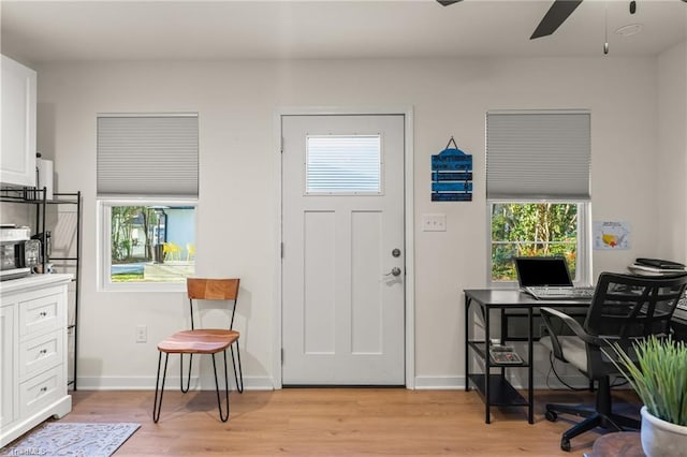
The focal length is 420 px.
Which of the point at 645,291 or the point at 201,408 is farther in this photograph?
the point at 201,408

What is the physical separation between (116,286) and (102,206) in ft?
2.03

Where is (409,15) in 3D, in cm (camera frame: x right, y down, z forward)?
(39, -126, 247)

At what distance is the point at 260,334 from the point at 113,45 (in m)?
2.27

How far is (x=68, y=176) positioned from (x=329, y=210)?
197 centimetres

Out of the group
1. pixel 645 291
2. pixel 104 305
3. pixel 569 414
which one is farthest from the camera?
pixel 104 305

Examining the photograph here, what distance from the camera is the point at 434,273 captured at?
10.1 ft

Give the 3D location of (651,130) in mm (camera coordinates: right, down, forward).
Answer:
(2266, -724, 3066)

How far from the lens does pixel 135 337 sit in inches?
122

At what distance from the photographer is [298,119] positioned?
3.12 meters

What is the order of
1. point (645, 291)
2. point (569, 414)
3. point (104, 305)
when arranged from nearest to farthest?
point (645, 291) → point (569, 414) → point (104, 305)

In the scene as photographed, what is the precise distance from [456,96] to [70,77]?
2.89m

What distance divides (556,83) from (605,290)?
1712 millimetres

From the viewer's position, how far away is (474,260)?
121 inches

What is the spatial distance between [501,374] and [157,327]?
2.52 metres

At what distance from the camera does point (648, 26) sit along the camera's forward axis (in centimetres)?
261

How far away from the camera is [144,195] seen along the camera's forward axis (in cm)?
309

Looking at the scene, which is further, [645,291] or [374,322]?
[374,322]

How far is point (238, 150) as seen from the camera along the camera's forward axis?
122 inches

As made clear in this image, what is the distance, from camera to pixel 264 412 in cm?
270

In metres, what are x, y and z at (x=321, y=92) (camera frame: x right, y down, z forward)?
(-0.16, -1.01, 3.10)

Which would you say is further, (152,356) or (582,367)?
(152,356)

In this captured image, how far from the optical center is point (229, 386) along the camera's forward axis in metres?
3.04
